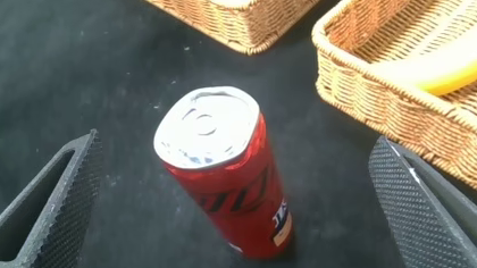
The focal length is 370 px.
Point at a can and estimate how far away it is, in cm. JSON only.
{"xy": [229, 173], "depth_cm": 18.7}
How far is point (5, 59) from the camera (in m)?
0.57
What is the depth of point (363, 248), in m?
0.28
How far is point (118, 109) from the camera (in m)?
0.43
